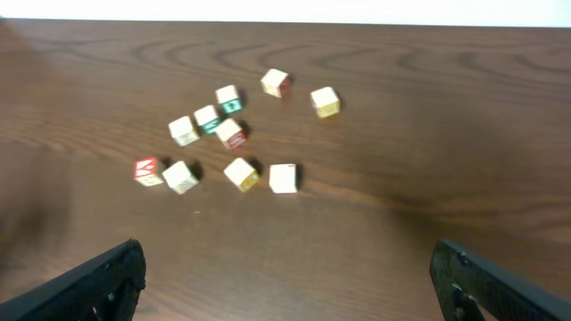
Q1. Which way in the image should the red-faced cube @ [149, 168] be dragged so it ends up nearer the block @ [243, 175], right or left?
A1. right

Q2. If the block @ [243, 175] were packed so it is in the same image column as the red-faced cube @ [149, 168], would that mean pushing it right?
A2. no

